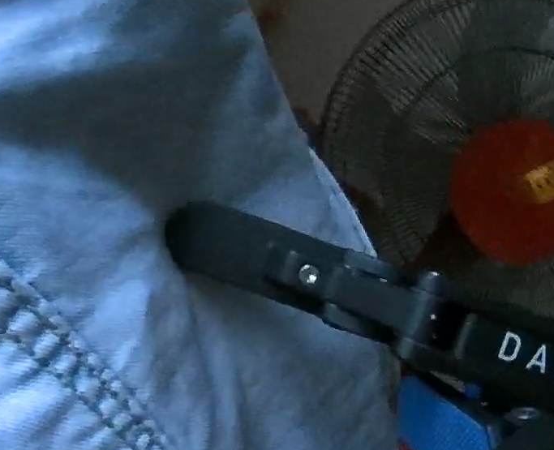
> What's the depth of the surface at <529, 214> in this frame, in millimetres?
The depth is 554 millimetres.
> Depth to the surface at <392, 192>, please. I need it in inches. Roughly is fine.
About 25 inches from the camera.
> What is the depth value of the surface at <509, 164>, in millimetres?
Roughly 555 millimetres from the viewpoint.
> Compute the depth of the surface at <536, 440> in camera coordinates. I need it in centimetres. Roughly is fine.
It's about 9 centimetres away.
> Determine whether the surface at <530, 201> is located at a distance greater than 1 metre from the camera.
no
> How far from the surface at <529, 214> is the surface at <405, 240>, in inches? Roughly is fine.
I get 5 inches.
